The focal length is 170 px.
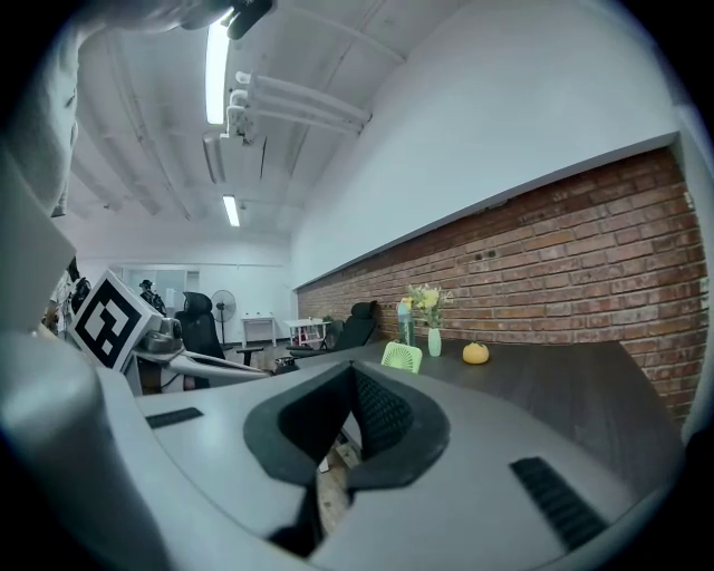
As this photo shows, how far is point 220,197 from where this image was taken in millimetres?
2953

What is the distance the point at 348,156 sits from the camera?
67.58 inches

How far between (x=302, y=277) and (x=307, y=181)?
6.098ft

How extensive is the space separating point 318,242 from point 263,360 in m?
2.464

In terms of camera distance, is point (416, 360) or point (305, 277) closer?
point (416, 360)

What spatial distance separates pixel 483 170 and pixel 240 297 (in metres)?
4.996

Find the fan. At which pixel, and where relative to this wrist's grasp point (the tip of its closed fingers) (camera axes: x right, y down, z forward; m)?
[402,357], offset (0.133, 0.155, 0.317)

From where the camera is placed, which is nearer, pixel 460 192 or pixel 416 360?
pixel 416 360

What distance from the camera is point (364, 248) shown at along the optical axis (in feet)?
4.820

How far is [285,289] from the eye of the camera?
4495 millimetres

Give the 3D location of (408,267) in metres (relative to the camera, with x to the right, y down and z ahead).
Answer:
(0.394, -0.099, 1.208)

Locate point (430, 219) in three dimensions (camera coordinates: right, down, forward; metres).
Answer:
(0.424, -0.349, 0.882)

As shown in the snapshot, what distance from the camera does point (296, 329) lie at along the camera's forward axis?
2.846 meters

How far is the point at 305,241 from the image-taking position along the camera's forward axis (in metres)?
3.273

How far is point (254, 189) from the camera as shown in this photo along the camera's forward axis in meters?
2.487

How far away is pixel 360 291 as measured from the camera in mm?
1775

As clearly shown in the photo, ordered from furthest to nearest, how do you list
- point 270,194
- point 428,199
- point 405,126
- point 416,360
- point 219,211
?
point 219,211 > point 270,194 > point 405,126 > point 428,199 > point 416,360

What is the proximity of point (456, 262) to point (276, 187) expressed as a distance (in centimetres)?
325.9
